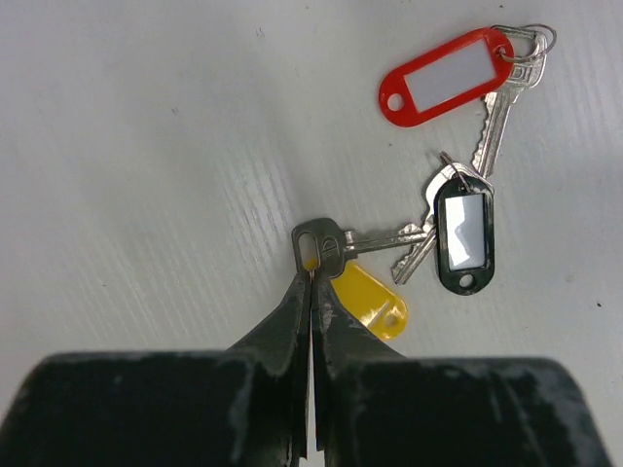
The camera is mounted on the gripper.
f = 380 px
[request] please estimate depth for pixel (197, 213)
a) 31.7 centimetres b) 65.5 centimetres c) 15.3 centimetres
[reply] c
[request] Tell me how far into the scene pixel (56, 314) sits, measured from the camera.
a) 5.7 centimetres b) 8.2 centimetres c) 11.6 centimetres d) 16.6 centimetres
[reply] d
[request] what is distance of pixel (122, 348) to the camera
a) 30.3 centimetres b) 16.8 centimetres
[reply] b
